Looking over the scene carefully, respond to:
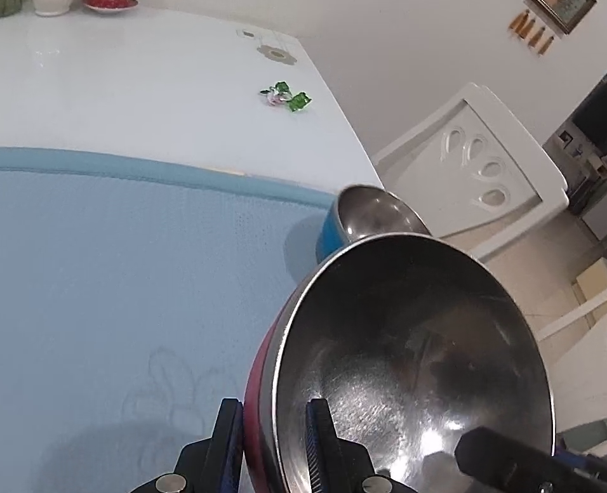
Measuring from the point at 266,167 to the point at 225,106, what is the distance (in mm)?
139

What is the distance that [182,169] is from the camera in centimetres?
38.8

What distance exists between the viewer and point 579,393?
0.742 meters

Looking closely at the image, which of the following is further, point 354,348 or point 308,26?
point 308,26

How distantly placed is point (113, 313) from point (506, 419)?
0.261 metres

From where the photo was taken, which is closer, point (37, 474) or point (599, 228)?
point (37, 474)

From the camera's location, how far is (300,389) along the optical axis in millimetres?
133

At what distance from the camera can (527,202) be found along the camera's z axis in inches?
25.17

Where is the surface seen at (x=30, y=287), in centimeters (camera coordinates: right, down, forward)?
(-20.5, 2.4, 24.1)

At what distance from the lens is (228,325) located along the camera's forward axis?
29.9 centimetres

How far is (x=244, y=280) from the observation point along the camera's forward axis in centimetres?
33.4

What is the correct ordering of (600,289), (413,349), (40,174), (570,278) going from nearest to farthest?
(413,349) < (40,174) < (600,289) < (570,278)

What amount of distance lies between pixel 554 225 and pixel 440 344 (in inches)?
170.34

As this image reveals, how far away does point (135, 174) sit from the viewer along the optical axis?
0.356 meters

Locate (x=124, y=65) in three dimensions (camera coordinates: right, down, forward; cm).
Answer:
(-26.4, -29.1, 51.0)

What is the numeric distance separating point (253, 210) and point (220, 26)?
0.598 metres

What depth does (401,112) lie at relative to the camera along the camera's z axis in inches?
45.08

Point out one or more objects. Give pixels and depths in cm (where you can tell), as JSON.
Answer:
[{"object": "blue mat", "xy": [23, 281], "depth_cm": 24.1}, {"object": "small green trinket", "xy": [287, 97], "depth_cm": 60.3}, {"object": "blue-sided steel bowl", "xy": [344, 224]}, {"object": "white table", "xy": [100, 72], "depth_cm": 47.4}]
